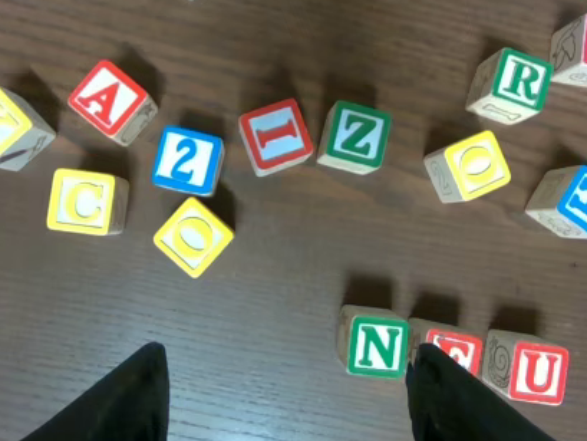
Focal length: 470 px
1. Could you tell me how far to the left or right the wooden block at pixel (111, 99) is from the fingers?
8.5 centimetres left.
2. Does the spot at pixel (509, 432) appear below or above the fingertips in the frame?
Below.
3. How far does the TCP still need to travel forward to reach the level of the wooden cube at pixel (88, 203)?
13.3 centimetres.
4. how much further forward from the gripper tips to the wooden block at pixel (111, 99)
15.8 centimetres.
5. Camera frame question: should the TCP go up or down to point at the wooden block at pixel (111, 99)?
Up.
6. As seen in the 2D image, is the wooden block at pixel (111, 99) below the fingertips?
No.
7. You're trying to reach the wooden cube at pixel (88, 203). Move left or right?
Left.
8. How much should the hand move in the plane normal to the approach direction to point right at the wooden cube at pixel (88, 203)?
9.5 centimetres left, 2.6 centimetres down.
